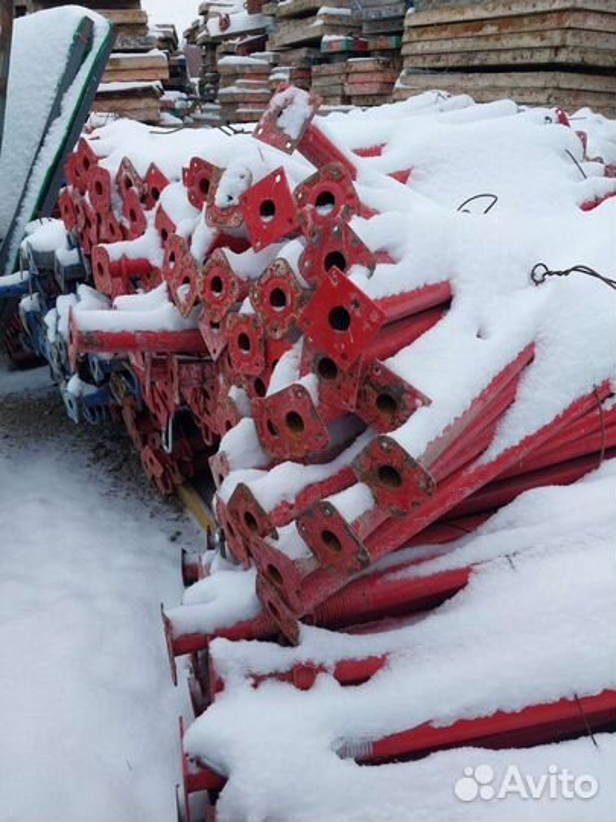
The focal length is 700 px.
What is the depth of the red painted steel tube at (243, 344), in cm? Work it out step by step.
Edges: (246, 312), (246, 377)
Real size: about 19.1 cm
Apparent size = 377 - 312 = 65 px
Depth = focal length * real size / apparent size = 700 * 19.1 / 65 = 205.7 cm
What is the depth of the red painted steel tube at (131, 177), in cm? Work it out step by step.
Edges: (123, 157), (123, 196)
Real size: about 18.3 cm
Apparent size = 196 - 157 = 39 px
Depth = focal length * real size / apparent size = 700 * 18.3 / 39 = 328.5 cm
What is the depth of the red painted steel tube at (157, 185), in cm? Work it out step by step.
Edges: (167, 177), (147, 208)
Real size: about 16.2 cm
Apparent size = sqrt((167 - 147)^2 + (208 - 177)^2) = 37 px
Depth = focal length * real size / apparent size = 700 * 16.2 / 37 = 306.5 cm
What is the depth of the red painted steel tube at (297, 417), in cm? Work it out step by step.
Edges: (277, 392), (306, 460)
Real size: about 19.0 cm
Apparent size = sqrt((306 - 277)^2 + (460 - 392)^2) = 74 px
Depth = focal length * real size / apparent size = 700 * 19.0 / 74 = 179.7 cm
